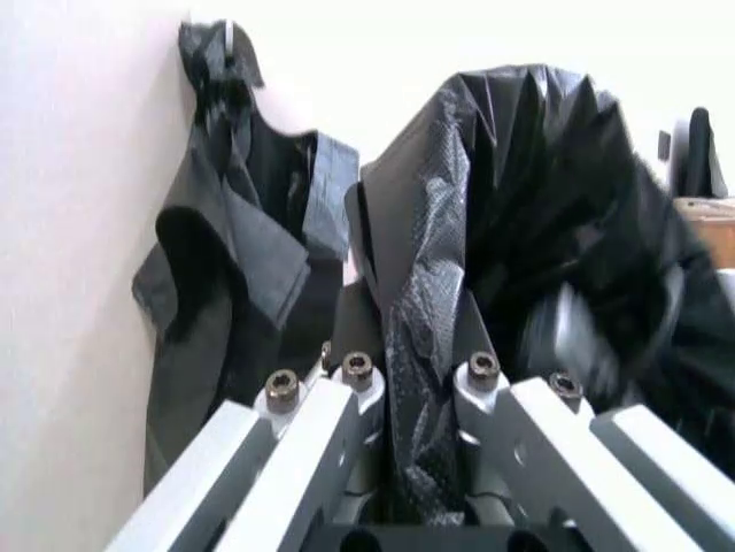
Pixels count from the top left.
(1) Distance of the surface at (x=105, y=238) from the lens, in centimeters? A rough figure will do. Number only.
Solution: 35
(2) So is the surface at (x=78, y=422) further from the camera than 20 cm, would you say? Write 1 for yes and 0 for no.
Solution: 1
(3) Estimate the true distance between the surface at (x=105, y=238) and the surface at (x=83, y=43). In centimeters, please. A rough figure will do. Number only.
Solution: 13
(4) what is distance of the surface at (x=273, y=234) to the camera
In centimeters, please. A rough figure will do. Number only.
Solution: 35
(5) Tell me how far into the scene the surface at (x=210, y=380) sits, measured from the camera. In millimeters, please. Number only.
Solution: 331
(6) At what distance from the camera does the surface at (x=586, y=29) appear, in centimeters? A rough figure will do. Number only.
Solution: 104
